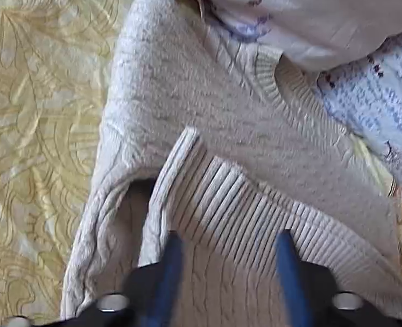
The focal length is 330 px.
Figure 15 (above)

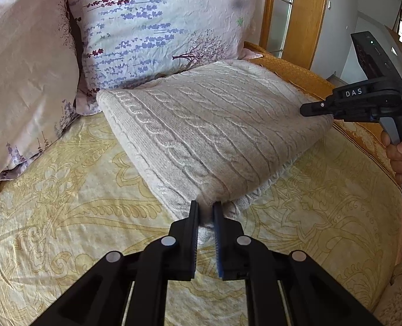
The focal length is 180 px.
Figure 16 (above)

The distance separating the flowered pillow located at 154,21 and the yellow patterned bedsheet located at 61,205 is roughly 28.5 cm.
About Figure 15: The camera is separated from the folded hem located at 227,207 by 16.7 cm.
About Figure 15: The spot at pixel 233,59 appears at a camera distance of 28.6 cm.
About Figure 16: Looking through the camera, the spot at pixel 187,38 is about 25.9 cm away.
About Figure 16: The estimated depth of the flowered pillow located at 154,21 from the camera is 20.8 cm.
